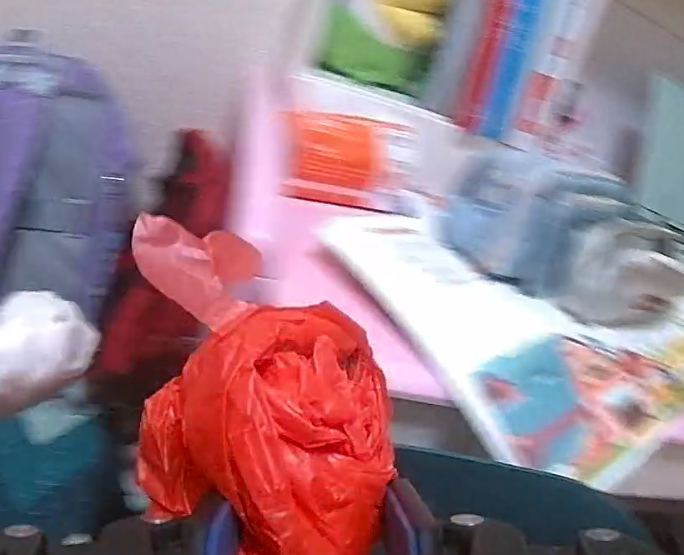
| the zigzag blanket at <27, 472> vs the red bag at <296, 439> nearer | red bag |
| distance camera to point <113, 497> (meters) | 0.650 |
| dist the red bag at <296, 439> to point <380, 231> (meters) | 0.371 |
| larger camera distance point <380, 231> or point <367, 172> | point <367, 172> |
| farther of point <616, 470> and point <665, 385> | point <665, 385> |
